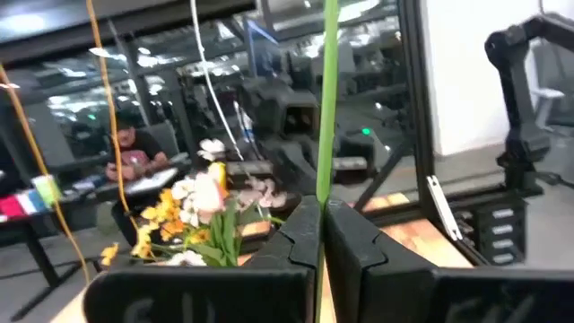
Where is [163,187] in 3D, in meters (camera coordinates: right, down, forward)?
(-0.841, 0.157, 1.932)

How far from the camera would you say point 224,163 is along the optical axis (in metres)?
0.385

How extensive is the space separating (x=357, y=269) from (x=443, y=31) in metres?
3.466

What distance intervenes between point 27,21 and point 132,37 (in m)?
0.896

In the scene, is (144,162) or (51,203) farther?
(144,162)

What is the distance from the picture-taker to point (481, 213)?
0.722 meters

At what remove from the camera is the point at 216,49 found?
3.084 metres

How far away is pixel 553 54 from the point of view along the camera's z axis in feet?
7.745

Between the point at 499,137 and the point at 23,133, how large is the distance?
5108 millimetres

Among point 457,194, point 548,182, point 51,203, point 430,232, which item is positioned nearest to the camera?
point 430,232

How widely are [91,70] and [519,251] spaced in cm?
379.0

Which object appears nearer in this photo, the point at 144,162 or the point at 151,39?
the point at 144,162

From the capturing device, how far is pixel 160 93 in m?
3.117

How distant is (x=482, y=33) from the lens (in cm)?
276.2

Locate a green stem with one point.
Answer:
(326,99)

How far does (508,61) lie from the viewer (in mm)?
631

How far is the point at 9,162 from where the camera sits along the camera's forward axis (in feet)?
10.550

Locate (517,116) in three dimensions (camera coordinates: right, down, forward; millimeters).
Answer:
(533, -113, 673)
